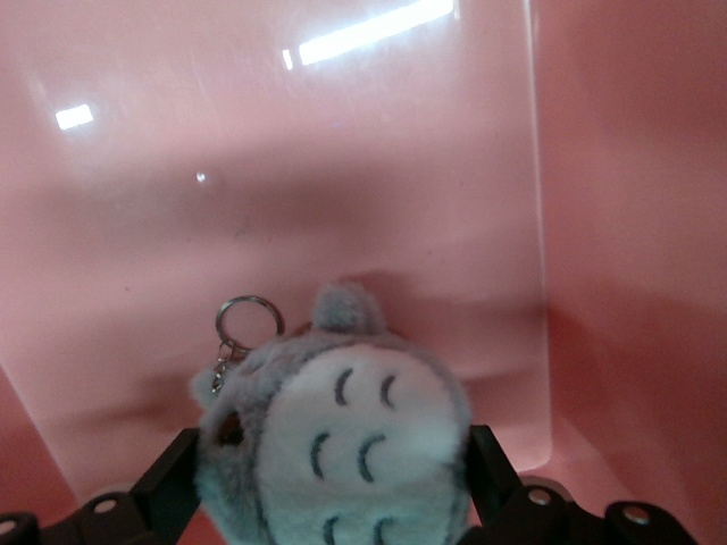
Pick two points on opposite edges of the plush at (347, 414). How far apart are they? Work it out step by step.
True size ≈ 8.2 cm
Opposite edges: (205, 414), (469, 414)
Apparent size = 469 − 205 = 264 px
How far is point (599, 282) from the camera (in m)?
0.123
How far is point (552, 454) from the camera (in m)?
0.187
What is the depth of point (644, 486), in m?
0.122
